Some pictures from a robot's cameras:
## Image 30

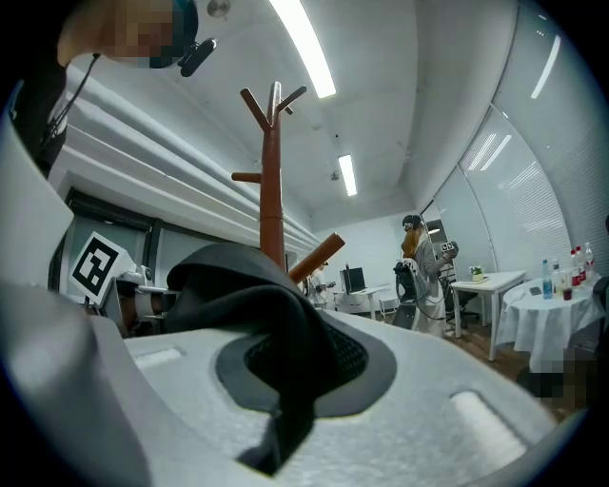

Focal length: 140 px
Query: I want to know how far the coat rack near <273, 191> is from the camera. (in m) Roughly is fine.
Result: approximately 0.2 m
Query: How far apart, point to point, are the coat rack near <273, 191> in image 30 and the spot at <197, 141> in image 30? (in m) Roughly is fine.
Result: approximately 2.1 m
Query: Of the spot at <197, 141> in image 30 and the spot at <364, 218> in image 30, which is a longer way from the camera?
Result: the spot at <364, 218> in image 30
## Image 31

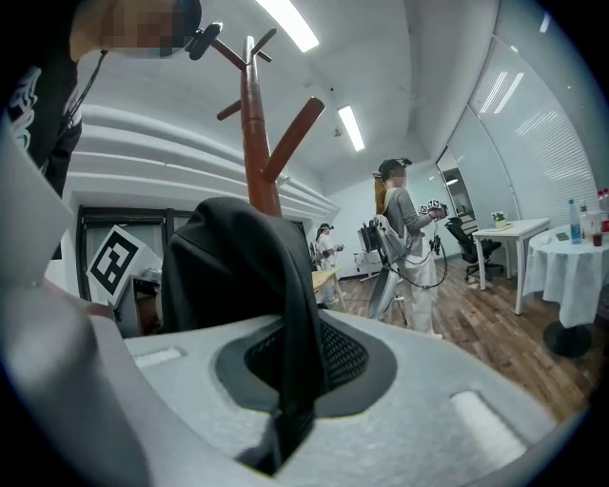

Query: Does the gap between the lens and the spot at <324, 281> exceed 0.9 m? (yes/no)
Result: yes
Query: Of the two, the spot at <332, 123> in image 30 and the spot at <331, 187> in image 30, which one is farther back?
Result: the spot at <331, 187> in image 30
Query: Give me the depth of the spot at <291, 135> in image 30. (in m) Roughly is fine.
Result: approximately 2.1 m
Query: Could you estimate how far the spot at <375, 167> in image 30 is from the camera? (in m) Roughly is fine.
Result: approximately 3.1 m
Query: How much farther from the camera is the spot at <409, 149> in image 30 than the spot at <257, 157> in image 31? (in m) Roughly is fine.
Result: 2.4 m
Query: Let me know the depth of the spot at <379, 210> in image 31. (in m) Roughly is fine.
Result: approximately 1.1 m
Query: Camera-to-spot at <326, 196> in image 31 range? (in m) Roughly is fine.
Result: approximately 4.4 m
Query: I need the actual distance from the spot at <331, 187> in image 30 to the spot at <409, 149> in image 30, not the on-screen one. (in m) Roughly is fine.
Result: approximately 2.2 m
